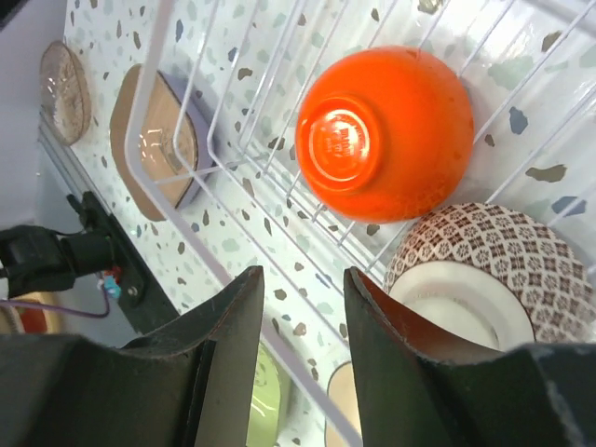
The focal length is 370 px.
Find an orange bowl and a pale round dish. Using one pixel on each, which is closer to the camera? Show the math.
Orange bowl: pixel (396, 130), depth ~ 17.8 cm
Pale round dish: pixel (64, 88), depth ~ 55.7 cm
Depths: 17.8 < 55.7
Answer: orange bowl
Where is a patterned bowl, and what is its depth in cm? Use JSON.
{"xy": [494, 270], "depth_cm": 17.2}
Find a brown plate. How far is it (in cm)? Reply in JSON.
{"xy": [154, 140], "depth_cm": 43.2}
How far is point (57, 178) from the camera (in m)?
0.659
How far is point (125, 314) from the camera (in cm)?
59.5
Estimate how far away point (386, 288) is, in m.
0.221
